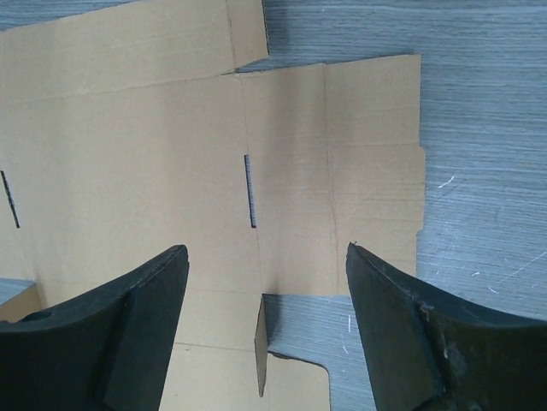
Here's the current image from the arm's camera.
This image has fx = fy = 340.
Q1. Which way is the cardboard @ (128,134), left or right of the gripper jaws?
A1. My answer: left.

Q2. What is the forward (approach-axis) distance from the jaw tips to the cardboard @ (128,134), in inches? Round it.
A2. 6 inches more.

